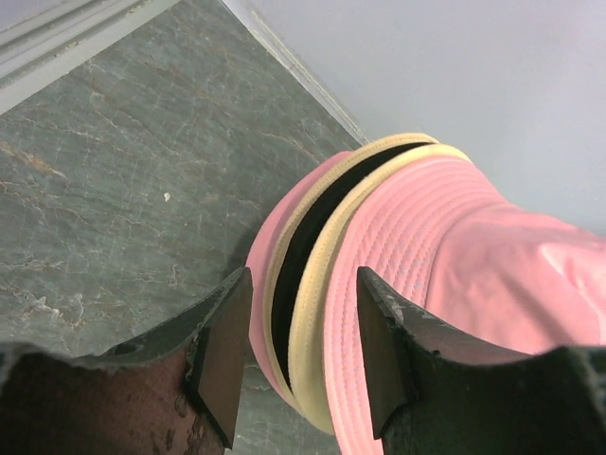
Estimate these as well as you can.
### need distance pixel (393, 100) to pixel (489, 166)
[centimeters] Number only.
19.7

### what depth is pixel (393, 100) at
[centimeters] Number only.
59.5

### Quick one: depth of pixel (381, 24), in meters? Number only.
0.523

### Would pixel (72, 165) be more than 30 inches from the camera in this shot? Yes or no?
no

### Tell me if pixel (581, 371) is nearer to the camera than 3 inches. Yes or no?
yes

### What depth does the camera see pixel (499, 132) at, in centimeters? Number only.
57.3

